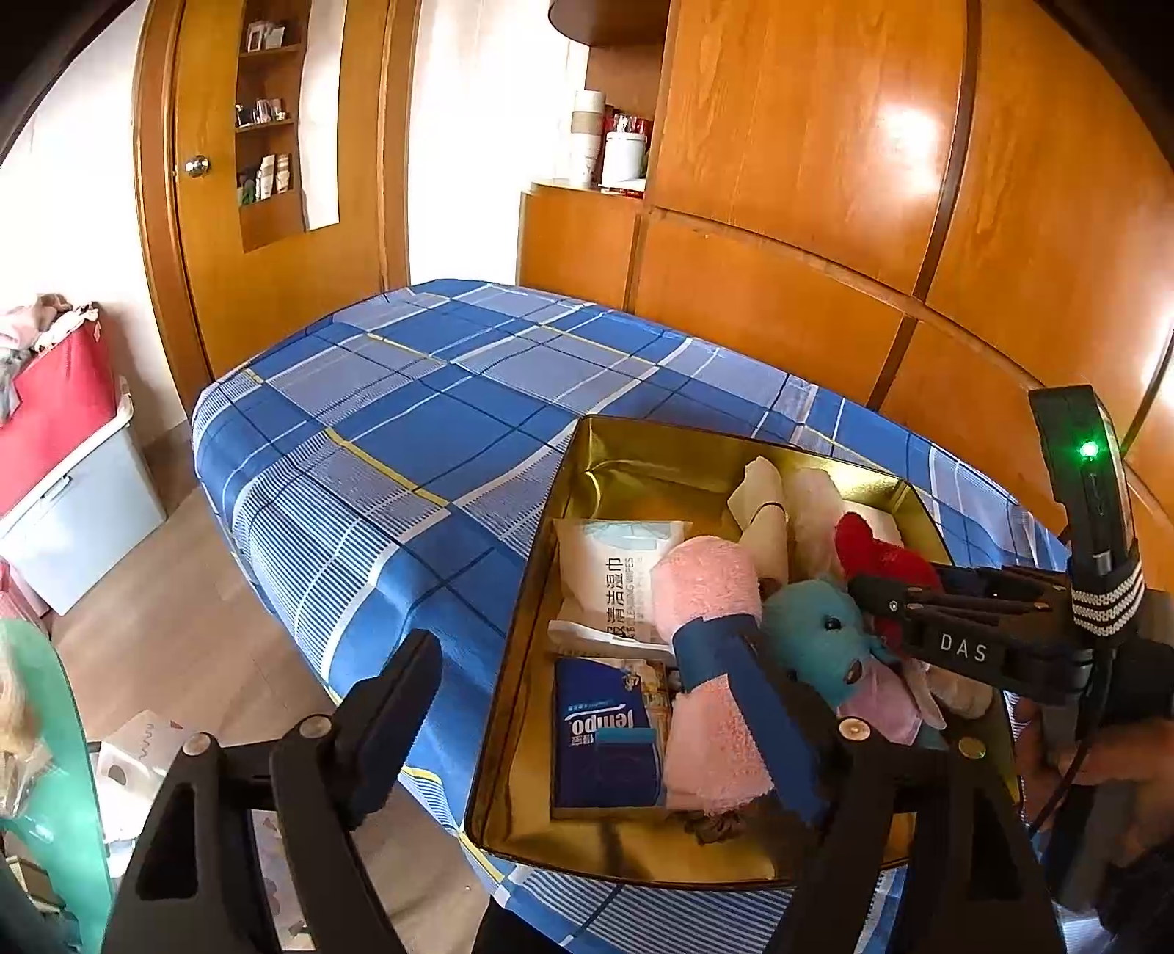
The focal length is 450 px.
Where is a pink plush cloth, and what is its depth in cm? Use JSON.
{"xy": [706, 577], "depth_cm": 19.5}
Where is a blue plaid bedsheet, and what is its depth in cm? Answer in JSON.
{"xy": [376, 465], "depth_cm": 32.0}
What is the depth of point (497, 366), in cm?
45.4
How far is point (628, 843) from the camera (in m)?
0.155
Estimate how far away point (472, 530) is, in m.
0.281
